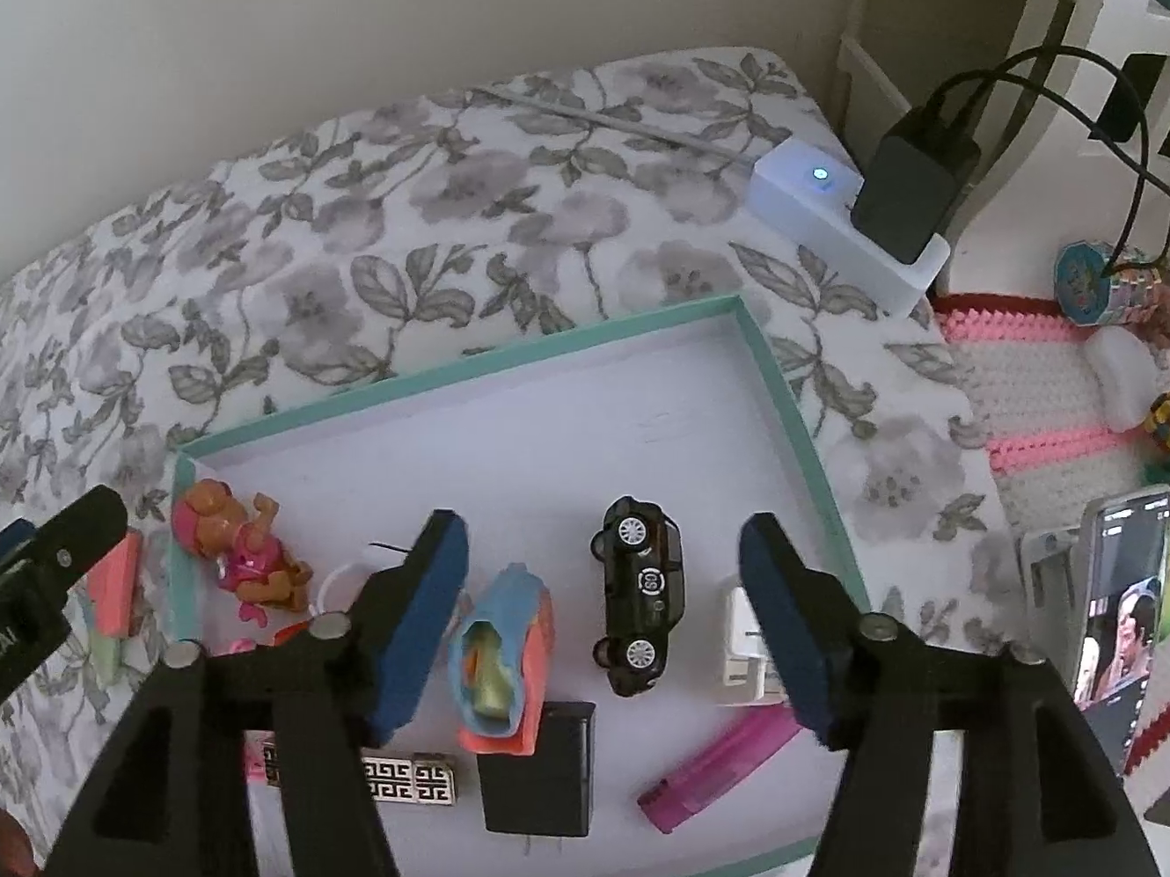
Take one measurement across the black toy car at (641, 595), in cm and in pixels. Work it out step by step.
Actual span: about 2.8 cm
Edge pixels: (605, 596), (684, 594)
Apparent span = sqrt((684 - 605)^2 + (596 - 594)^2) = 79 px
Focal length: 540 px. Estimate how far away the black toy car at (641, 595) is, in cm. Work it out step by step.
Depth = focal length * actual span / apparent span = 540 * 2.8 / 79 = 19.1 cm
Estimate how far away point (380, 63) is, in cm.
37.4
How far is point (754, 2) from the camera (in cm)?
37.4
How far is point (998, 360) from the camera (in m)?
0.25
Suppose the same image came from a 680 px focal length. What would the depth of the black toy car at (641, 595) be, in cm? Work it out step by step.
Depth = focal length * actual span / apparent span = 680 * 2.8 / 79 = 24.1 cm
